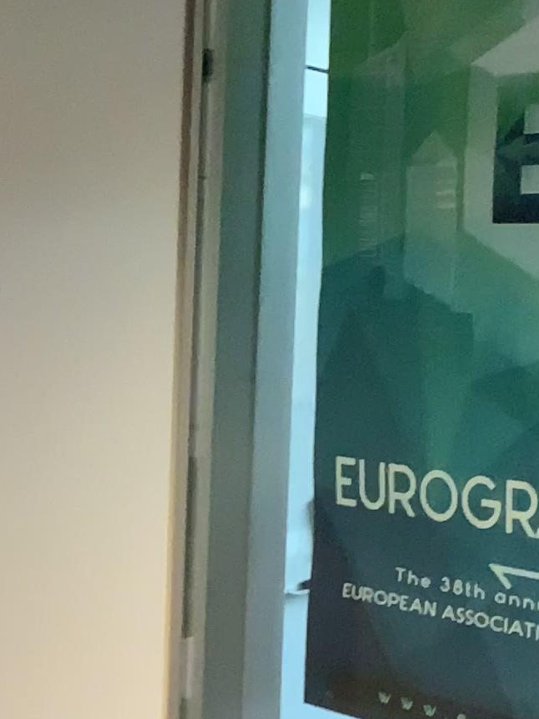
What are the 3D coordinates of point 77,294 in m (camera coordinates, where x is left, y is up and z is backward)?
(0.13, 0.05, -0.92)

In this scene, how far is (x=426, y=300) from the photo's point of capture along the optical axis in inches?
34.2

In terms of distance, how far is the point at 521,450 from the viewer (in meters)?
0.83

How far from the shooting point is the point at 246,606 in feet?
2.93

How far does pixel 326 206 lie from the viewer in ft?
3.05

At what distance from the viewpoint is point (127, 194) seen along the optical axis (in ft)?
2.92

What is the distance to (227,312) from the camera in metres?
0.87

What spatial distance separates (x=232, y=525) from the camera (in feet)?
2.89

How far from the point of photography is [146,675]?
2.90ft

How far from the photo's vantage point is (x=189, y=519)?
871mm
